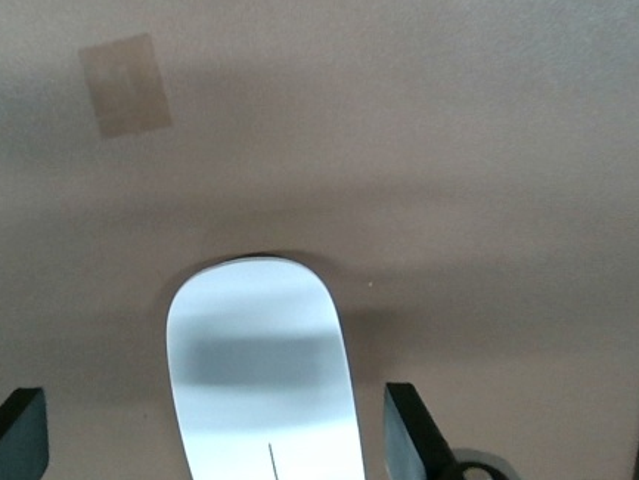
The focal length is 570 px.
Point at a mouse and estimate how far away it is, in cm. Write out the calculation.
Pixel: (257, 359)
Edge pixels: (176, 411), (351, 385)
Apparent size = sqrt((351 - 176)**2 + (411 - 385)**2) = 177 px
Physical size ~ 5.8 cm
Distance = focal length * physical size / apparent size = 570 * 5.8 / 177 = 18.7 cm
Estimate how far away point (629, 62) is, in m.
0.177
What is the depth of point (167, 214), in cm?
19.5
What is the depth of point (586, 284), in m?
0.194
